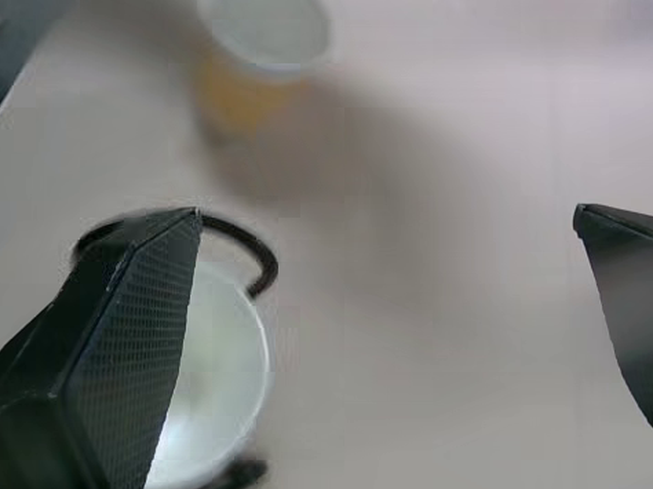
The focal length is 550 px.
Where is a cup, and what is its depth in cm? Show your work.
Location: (266, 22)
Edges: (209, 45), (324, 61)
Size in pixels = √((324 − 209)² + (61 − 45)²) = 116 px
Real size ≈ 6.0 cm
Depth = focal length × real size ÷ size in pixels = 550 × 6.0 ÷ 116 = 28.4 cm
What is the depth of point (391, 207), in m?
0.367
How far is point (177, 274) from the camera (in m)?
0.090
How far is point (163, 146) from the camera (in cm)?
32.0
